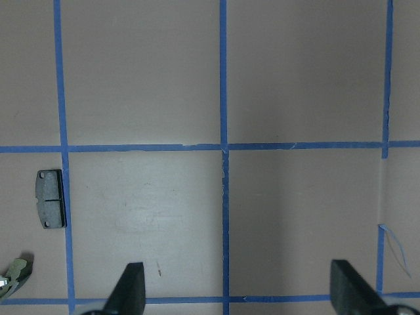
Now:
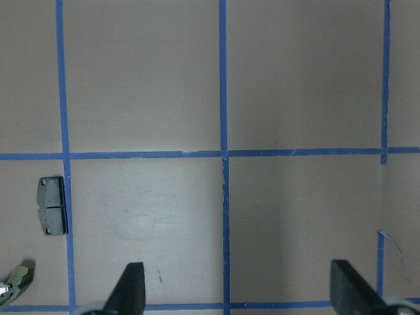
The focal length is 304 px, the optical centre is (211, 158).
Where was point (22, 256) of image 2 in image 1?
[21, 250]
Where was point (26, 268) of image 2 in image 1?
[25, 261]
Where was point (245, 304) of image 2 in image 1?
[244, 298]
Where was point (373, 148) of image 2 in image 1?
[374, 142]
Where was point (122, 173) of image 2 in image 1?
[121, 166]
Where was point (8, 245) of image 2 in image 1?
[6, 238]
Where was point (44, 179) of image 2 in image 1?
[42, 172]
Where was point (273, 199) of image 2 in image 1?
[274, 193]
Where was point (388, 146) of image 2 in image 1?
[390, 139]
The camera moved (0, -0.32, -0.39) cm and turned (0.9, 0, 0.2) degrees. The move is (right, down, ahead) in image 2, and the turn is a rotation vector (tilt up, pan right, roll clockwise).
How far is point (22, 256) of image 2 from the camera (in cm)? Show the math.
Same point in image 1: (21, 250)
Lens distortion: small
Corrected for the turn = (21, 250) rotated by (-0.9, 0, -0.2) degrees = (20, 256)
Shift in x = 20 − 22 = -2 px, too small to triangulate
Depth ≈ 47.1 cm
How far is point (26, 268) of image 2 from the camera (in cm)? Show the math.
Same point in image 1: (25, 261)
Lens distortion: small
Corrected for the turn = (25, 261) rotated by (-0.9, 0, -0.2) degrees = (24, 267)
Shift in x = 24 − 26 = -2 px, too small to triangulate
Depth ≈ 45.6 cm
